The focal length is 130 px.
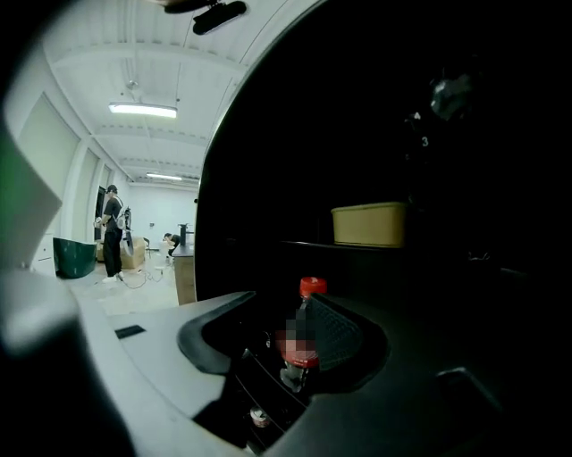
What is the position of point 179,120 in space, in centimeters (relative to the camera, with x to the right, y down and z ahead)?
(-208.8, -209.4, 182.2)

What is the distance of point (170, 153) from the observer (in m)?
2.92

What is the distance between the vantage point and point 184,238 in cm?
101.0

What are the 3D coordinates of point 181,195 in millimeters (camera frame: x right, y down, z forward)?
(-4440, -1294, 4904)

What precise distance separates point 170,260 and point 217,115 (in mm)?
3907

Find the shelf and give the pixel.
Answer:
[313,245]

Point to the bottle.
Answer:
(301, 358)

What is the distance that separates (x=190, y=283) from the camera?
0.70m

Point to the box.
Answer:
(368, 224)

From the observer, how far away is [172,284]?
1824 mm

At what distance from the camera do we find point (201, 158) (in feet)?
11.42

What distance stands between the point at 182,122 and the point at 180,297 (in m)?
3.18

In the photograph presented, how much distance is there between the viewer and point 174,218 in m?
4.73

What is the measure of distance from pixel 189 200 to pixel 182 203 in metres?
0.31

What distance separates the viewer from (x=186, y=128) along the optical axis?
2.13 metres

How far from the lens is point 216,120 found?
2.07 metres
